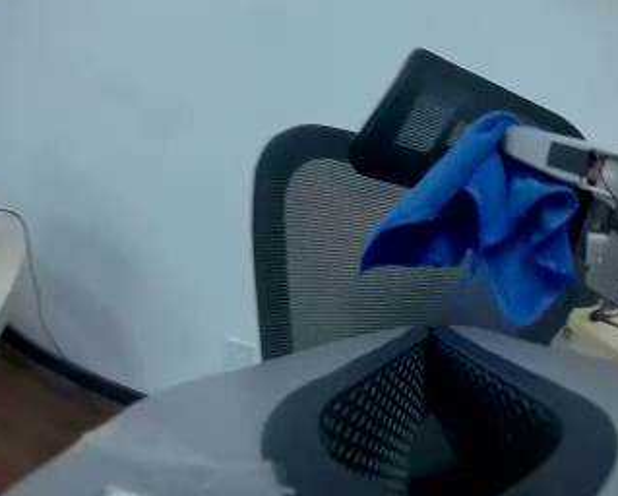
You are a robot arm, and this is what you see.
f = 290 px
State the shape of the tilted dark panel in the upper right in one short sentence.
It is roughly a rectangle with rounded corners.
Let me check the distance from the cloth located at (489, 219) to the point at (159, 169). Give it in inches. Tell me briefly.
Around 28.8 inches.
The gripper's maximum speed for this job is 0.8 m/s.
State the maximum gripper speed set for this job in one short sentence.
The maximum gripper speed is 0.8 m/s.
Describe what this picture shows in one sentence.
A robot gripper holds up a blue cloth in front of a black mesh-backed office chair, with a grey surface and a black perforated container in the foreground.
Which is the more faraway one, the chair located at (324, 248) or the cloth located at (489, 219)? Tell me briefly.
Farther: the chair
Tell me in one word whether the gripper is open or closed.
Closed
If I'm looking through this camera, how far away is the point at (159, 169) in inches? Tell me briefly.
Around 27.9 inches.
